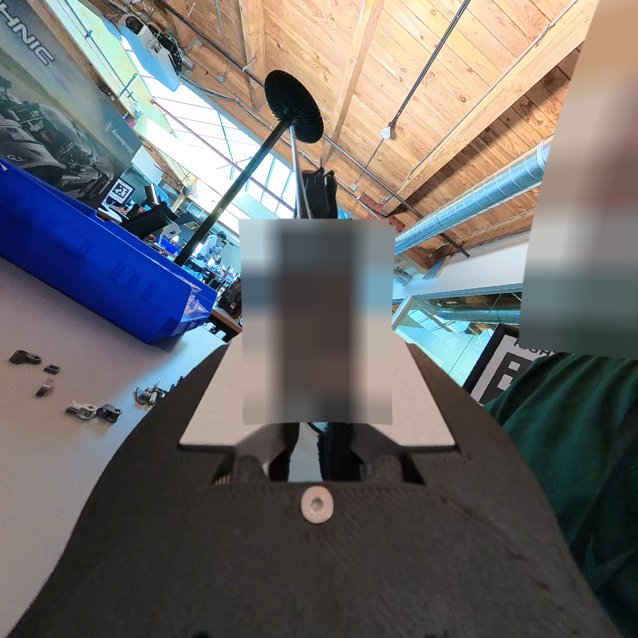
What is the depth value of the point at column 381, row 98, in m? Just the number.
2.971

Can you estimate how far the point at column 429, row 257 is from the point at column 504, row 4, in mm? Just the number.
3052

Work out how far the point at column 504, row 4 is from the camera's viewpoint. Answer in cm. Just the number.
181.7

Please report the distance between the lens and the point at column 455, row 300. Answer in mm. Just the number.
4588

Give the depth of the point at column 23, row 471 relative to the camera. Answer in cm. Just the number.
13.9

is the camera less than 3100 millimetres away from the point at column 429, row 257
No

